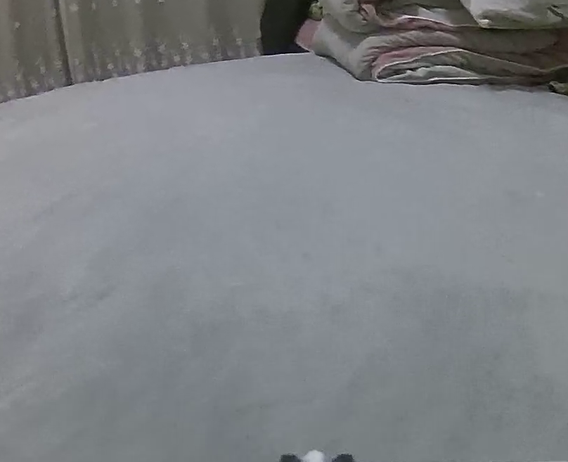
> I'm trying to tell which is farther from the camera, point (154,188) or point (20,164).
Point (20,164).
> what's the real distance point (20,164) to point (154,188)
24.4 cm.
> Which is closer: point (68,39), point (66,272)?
Point (66,272).
